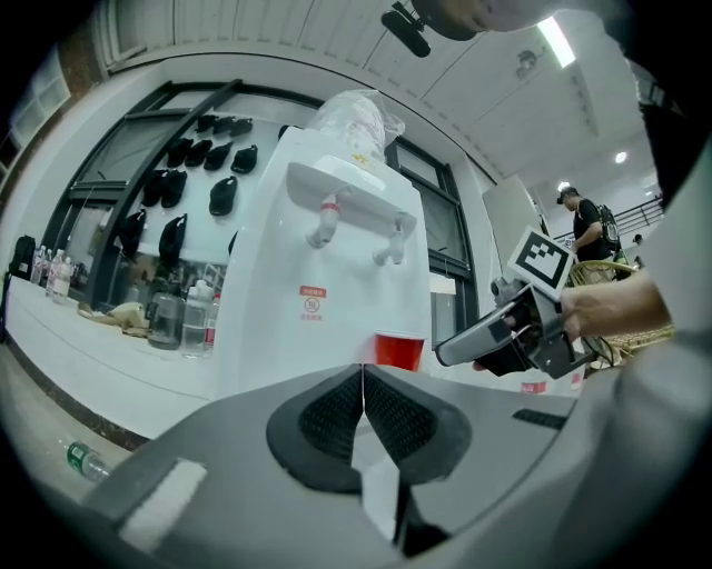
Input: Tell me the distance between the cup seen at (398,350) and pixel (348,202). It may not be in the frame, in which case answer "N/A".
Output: Approximately 9.3 inches.
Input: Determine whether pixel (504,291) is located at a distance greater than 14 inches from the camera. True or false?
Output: False.
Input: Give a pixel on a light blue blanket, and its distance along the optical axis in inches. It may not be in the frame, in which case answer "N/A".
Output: N/A
